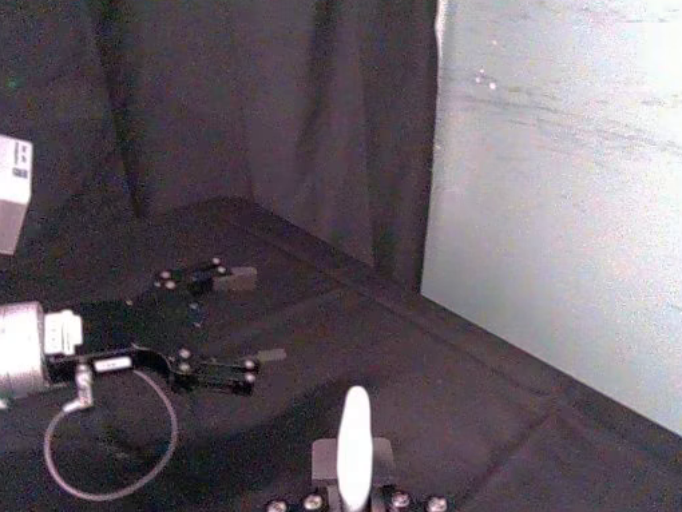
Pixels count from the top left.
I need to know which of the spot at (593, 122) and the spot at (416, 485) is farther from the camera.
the spot at (593, 122)
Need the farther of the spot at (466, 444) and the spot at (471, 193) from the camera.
the spot at (471, 193)
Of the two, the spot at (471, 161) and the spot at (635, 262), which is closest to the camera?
the spot at (635, 262)
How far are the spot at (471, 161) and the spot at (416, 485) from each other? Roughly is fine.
approx. 585 mm
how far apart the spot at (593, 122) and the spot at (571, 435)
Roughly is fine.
approx. 440 mm
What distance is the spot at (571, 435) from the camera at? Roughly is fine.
approx. 429 mm
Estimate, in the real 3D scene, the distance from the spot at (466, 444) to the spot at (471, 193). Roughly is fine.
approx. 528 mm
